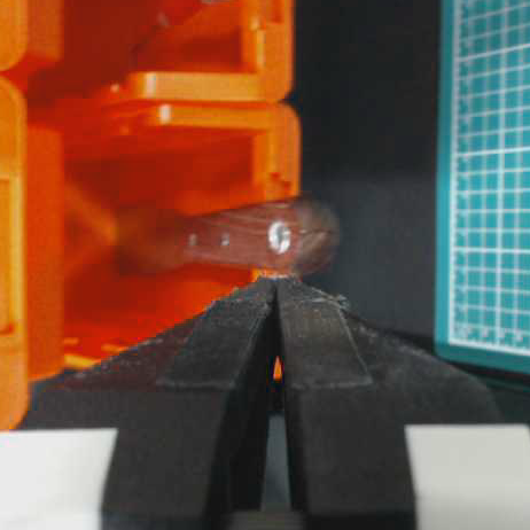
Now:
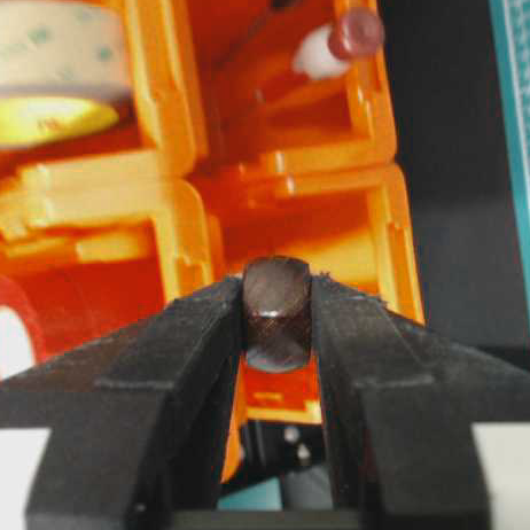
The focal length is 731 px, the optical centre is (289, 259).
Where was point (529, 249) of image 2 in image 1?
[445, 232]
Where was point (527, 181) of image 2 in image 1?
[452, 159]
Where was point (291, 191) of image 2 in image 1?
[164, 121]
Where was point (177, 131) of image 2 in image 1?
[4, 17]
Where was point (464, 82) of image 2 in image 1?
[404, 43]
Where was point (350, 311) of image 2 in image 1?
on the gripper
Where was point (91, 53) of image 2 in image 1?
out of view
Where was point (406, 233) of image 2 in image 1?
[294, 188]
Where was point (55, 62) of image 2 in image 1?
out of view
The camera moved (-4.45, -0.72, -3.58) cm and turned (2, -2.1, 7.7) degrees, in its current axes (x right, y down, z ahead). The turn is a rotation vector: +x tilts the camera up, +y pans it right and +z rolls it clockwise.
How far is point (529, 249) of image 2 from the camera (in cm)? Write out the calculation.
In image 1: (445, 232)
Lens distortion: small
Without the rotation = (445, 232) rotated by (-2, 2.1, -7.7) degrees = (470, 235)
Disparity in x = 470 − 529 = -59 px
Pixels from centre = 470 − 289 = 181 px
Depth = (focal length × move right − pixels from centre × move ahead) / disparity = (731 × (-4.45) − 181 × (-3.58)) / (-59) = (-3252.95 − (-647.98)) / (-59) = -2604.97 / (-59) = 44.2 cm
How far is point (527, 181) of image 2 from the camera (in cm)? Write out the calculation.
In image 1: (452, 159)
Lens distortion: small
Without the rotation = (452, 159) rotated by (-2, 2.1, -7.7) degrees = (466, 161)
Disparity in x = 466 − 527 = -61 px
Pixels from centre = 466 − 289 = 177 px
Depth = (focal length × move right − pixels from centre × move ahead) / disparity = (731 × (-4.45) − 177 × (-3.58)) / (-61) = (-3252.95 − (-633.66)) / (-61) = -2619.29 / (-61) = 42.9 cm
